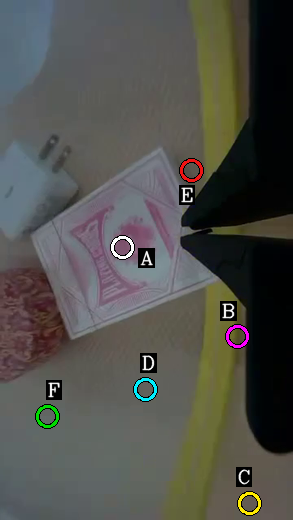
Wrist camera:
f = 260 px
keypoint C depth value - 135 mm
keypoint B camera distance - 130 mm
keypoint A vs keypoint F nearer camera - Keypoint A
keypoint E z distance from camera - 136 mm
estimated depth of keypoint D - 155 mm
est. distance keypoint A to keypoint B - 75 mm
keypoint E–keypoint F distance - 190 mm
